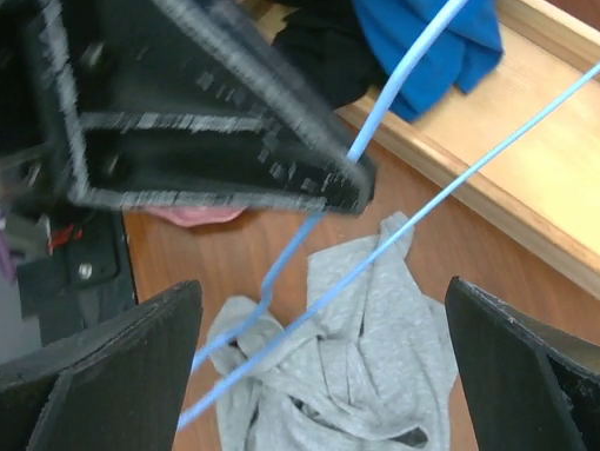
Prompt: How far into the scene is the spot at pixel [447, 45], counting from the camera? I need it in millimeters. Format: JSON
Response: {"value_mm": 485}

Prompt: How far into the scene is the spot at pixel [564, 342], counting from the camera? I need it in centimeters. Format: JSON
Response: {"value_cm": 8.8}

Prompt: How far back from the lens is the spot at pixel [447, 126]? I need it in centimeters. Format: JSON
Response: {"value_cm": 53.1}

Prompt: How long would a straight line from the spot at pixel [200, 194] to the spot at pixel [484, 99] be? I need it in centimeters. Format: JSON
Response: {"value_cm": 48.7}

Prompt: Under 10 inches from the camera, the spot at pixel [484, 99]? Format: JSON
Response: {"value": false}

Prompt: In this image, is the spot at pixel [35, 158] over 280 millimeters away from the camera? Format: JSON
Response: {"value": false}

